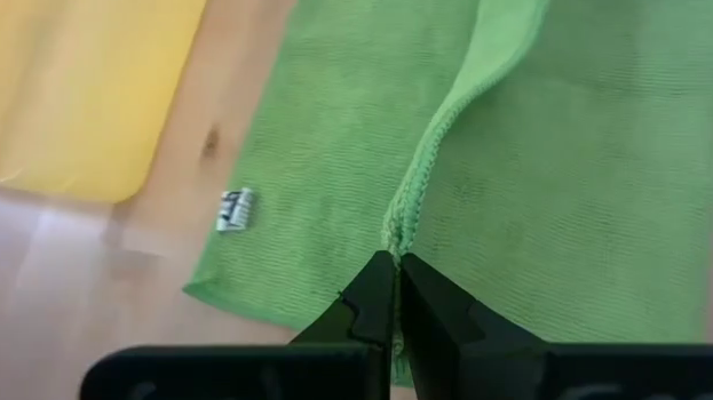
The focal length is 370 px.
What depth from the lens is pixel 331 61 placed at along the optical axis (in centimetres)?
21.4

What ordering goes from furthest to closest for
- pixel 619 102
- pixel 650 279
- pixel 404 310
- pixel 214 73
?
pixel 214 73, pixel 619 102, pixel 650 279, pixel 404 310

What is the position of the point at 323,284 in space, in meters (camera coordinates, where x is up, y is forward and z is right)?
(-0.041, 0.183, -0.016)

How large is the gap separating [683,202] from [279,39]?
22.8 centimetres

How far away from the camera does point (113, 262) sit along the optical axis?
0.201m

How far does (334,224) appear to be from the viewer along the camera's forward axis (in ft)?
0.621

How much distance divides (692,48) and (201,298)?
28.2cm

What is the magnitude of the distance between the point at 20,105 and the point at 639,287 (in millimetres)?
364

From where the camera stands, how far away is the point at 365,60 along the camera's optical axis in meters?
0.211

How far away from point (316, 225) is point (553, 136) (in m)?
0.128

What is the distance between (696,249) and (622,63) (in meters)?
0.098

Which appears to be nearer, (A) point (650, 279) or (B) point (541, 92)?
(A) point (650, 279)

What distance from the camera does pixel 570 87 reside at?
18.9 cm

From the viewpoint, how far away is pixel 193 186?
0.677ft

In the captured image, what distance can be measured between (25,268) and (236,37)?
0.587ft

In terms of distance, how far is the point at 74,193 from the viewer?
0.707 feet

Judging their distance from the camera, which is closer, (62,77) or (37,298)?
(37,298)

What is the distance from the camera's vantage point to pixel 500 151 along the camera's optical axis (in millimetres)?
186

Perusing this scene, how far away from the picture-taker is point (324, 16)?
0.223 metres

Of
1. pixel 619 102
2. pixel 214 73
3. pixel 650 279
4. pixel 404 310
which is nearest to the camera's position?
pixel 404 310

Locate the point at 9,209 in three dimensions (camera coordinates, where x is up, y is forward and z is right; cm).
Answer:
(-0.6, 21.9, -20.4)

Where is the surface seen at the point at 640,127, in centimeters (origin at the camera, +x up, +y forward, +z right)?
(3.6, 17.9, 14.0)

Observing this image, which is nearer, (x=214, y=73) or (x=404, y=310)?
(x=404, y=310)
